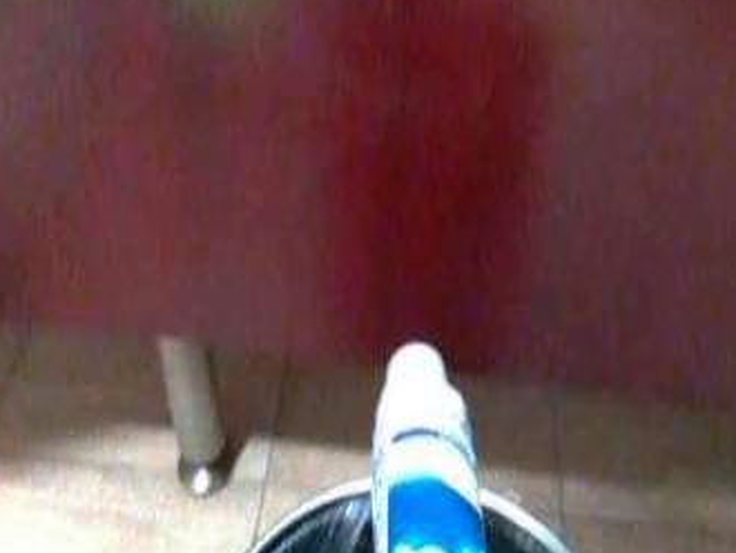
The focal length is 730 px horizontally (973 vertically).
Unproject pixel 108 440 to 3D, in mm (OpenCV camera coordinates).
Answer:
(-275, 132, 775)

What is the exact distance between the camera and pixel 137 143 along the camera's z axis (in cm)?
49.0

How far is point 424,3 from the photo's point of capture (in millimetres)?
424

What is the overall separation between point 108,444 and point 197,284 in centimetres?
29.5

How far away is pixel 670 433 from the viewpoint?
2.592ft

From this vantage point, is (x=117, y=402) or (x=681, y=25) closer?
(x=681, y=25)

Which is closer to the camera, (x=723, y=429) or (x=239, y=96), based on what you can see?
(x=239, y=96)

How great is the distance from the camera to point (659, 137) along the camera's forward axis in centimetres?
45.2

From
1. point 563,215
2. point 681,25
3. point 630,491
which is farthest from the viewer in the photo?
point 630,491

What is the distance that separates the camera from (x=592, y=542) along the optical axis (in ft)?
2.359

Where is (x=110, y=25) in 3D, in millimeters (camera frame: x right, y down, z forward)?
(-152, -110, 449)

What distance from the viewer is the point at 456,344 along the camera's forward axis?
1.824 feet

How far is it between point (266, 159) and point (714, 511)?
1.817 feet

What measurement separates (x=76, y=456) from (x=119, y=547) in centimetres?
10.2

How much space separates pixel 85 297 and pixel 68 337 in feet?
0.996

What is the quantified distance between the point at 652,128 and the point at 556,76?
67 mm

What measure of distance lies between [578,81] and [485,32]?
0.061m

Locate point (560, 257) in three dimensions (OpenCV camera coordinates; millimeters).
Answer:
(135, -9, 504)

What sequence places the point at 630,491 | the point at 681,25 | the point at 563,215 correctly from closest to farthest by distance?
the point at 681,25 → the point at 563,215 → the point at 630,491

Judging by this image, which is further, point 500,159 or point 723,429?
point 723,429

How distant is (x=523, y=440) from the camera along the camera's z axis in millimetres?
785

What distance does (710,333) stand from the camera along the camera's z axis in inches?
20.79

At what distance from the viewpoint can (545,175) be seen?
18.67 inches
